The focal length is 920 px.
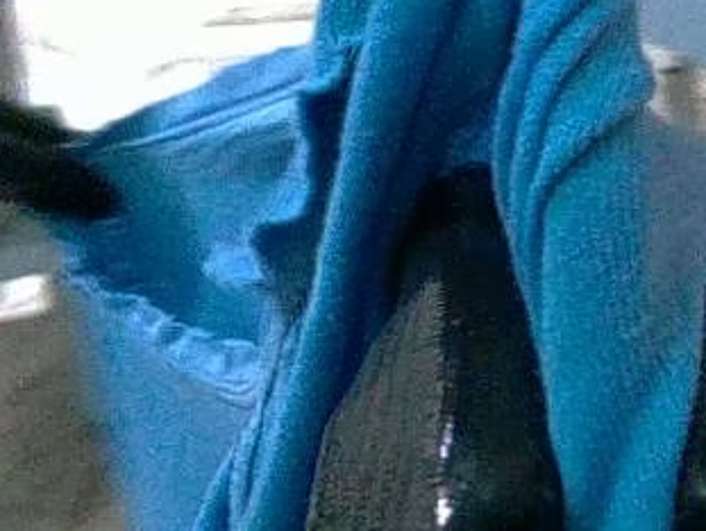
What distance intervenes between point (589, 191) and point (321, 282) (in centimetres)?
3.0

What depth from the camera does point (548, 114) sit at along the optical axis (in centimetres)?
6.5

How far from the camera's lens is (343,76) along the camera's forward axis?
0.293 ft

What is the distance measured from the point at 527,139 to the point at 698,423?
23 millimetres

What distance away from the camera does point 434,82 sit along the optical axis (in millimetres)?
78

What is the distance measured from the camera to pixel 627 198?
62 millimetres

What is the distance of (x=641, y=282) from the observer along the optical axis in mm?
60

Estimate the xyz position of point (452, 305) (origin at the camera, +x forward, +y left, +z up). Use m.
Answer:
(0.067, -0.007, -0.003)

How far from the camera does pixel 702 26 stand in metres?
0.450

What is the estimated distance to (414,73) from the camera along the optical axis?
0.255 ft

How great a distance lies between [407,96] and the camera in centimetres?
7.9

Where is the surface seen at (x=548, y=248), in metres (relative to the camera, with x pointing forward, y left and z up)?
(0.062, -0.013, 0.001)

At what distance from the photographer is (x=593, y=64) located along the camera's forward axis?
6.5 cm

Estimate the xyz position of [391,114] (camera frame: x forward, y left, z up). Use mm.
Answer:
(80, -3, 13)

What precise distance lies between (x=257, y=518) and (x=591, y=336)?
0.043 meters
